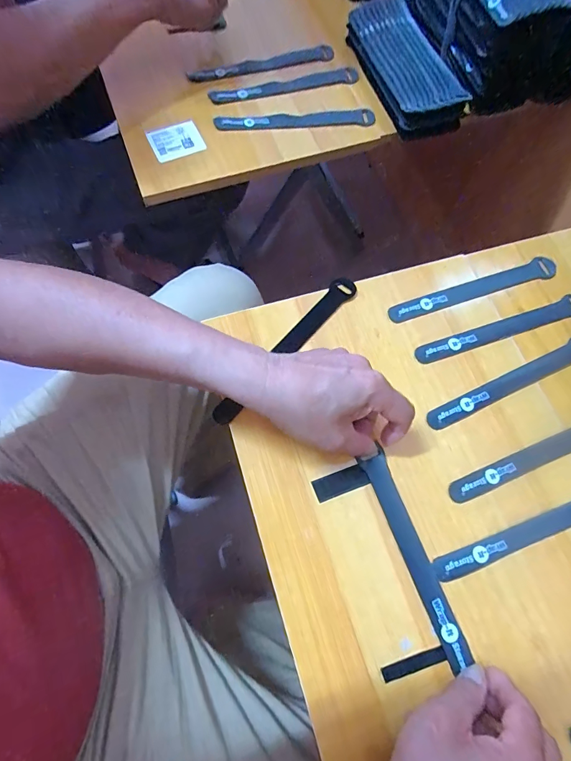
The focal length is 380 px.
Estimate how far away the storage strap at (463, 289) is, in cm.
40.7
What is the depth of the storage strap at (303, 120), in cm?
47.7
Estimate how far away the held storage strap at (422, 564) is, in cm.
31.6
